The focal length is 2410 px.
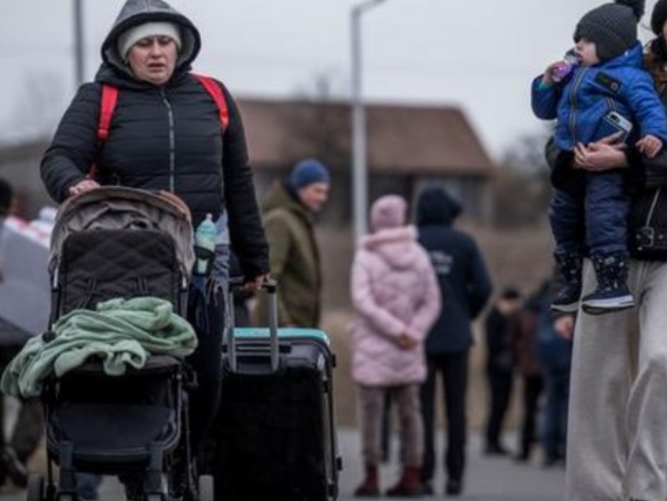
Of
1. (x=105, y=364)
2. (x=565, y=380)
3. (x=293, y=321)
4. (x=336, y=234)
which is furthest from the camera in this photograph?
(x=336, y=234)

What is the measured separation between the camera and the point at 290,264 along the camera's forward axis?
15085 mm

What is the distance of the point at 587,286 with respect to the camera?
970cm

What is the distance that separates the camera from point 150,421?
29.8ft

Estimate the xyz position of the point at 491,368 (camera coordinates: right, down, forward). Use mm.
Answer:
(1711, 1272, 26026)

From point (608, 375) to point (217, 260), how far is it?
1660 mm

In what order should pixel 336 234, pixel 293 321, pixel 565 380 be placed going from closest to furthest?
pixel 293 321, pixel 565 380, pixel 336 234

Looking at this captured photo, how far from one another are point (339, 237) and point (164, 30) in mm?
64785

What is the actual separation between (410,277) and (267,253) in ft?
19.7

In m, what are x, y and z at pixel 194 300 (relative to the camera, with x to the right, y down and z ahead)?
(-0.55, 0.20, 9.59)

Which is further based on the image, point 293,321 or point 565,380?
point 565,380

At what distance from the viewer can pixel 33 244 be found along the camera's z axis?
14625 millimetres

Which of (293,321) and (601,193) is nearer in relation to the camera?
(601,193)

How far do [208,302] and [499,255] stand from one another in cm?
6397

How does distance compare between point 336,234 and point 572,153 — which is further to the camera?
point 336,234

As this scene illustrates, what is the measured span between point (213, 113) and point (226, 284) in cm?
71

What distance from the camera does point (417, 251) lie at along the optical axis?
53.6 ft

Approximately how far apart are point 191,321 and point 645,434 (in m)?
1.84

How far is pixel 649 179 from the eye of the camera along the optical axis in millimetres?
9418

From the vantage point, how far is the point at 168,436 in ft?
30.0

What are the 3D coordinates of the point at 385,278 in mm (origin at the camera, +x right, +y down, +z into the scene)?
(353, 191, 16263)

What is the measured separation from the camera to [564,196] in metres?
9.69

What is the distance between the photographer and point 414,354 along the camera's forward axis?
16.1 metres
